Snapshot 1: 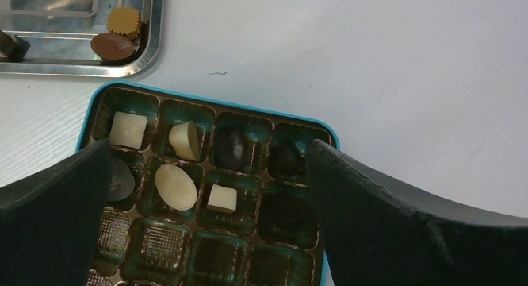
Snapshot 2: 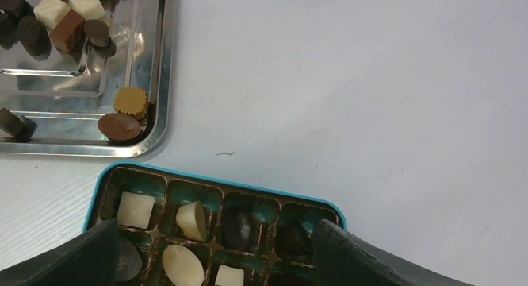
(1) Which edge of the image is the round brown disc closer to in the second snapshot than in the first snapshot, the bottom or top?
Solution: bottom
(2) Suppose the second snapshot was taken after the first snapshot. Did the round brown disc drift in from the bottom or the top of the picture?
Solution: the top
